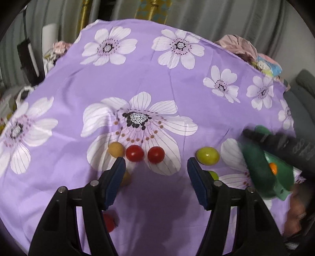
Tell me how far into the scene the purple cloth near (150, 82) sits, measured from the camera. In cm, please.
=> 36.9 cm, roughly.
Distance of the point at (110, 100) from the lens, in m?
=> Roughly 0.269 m from the viewpoint.
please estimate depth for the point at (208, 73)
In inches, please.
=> Estimated at 20.1 in.
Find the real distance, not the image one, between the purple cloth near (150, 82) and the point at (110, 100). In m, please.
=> Close to 0.155 m.
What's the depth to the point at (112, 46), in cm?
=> I'd estimate 42.2 cm.
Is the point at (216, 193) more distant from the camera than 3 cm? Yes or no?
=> Yes.
